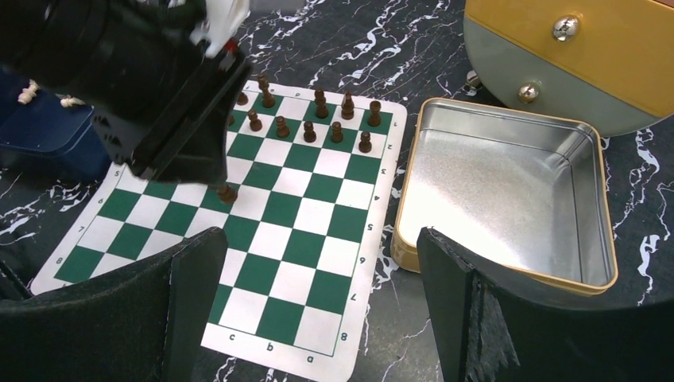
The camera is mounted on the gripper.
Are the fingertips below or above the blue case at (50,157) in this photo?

Below

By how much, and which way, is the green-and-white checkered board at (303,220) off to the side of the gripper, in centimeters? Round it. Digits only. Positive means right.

-3

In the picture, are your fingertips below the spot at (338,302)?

No

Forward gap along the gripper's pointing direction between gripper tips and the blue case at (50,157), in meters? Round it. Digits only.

0.19

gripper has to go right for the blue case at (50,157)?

No

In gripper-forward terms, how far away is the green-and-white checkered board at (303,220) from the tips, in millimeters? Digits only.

134

